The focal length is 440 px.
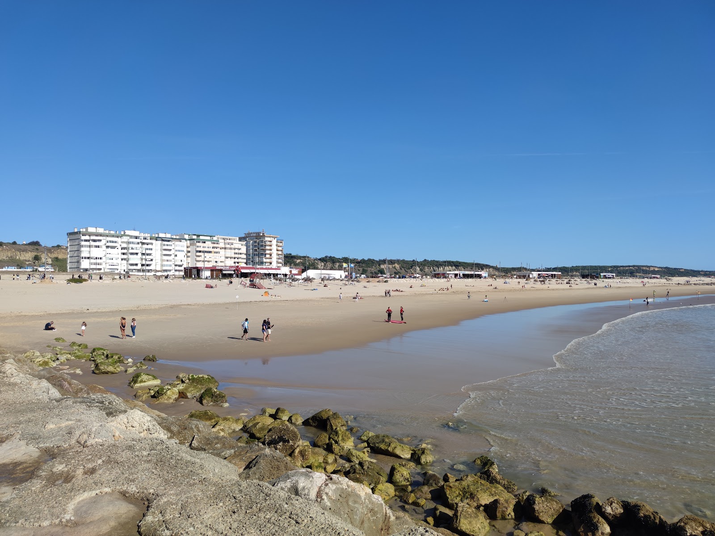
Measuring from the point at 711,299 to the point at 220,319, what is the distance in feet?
223

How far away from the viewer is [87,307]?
109 feet

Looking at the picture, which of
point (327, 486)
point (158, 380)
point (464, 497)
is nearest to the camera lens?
point (327, 486)

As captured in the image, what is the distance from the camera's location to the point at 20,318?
2738 cm

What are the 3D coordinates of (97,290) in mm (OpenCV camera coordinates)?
(-27856, 2371, 46812)

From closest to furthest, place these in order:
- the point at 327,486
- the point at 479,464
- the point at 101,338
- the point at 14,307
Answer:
the point at 327,486 < the point at 479,464 < the point at 101,338 < the point at 14,307

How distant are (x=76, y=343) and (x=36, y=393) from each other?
11.2 metres

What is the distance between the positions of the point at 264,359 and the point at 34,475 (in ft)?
39.3

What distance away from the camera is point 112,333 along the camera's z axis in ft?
74.2

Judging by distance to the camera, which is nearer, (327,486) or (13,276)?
(327,486)

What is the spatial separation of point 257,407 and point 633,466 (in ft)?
26.8

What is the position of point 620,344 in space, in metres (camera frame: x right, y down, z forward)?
(12.82, 3.71, 21.28)

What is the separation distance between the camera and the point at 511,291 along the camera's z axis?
7712cm

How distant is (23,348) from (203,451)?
1591cm

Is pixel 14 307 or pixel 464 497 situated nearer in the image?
pixel 464 497

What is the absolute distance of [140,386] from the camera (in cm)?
1233

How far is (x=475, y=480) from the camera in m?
6.76

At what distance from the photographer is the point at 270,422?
920 cm

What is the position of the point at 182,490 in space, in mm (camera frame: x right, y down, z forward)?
(-1986, 2518, 4945)

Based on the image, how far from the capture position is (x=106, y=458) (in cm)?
573

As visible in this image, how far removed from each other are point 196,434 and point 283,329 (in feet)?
57.0

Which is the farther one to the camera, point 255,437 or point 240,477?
point 255,437

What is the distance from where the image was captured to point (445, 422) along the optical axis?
1012 cm
